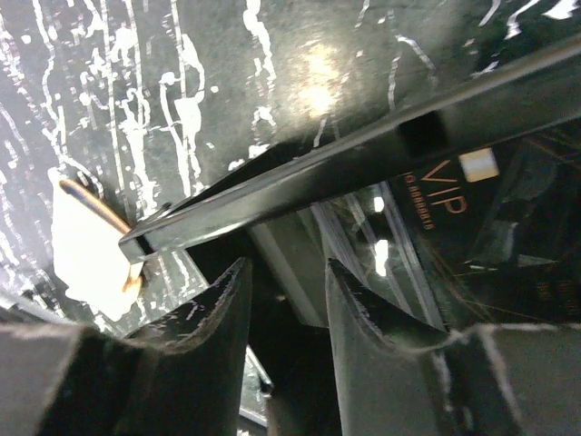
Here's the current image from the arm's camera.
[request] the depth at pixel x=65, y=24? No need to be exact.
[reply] 19 cm
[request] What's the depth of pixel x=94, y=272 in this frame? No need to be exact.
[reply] 28 cm
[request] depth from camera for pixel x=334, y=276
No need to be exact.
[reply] 12 cm
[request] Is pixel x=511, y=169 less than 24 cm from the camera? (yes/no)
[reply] yes
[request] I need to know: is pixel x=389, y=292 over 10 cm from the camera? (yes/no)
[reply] yes
